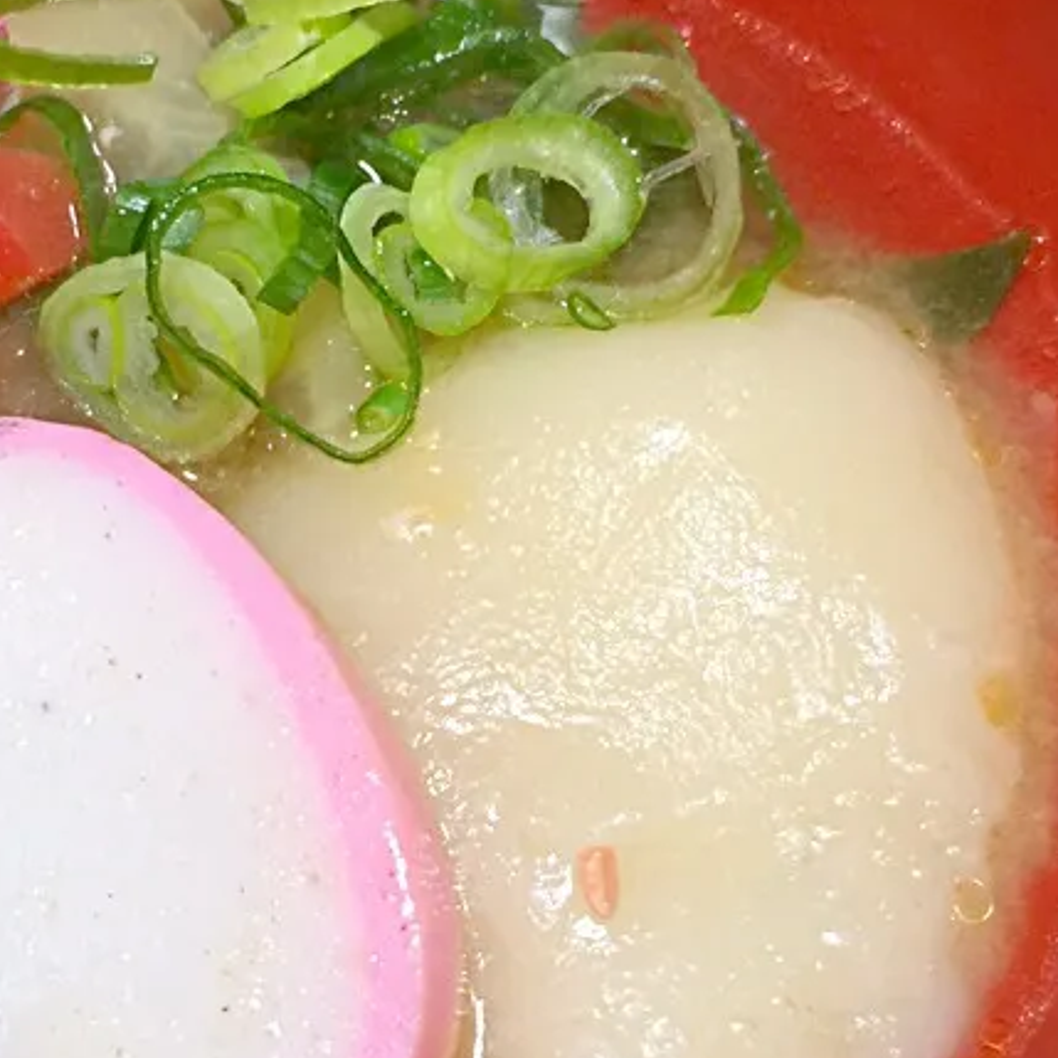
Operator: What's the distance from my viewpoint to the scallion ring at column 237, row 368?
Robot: 16.9 cm
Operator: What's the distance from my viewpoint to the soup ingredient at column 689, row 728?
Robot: 16.0 cm
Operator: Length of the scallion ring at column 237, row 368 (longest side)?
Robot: 1.8 cm
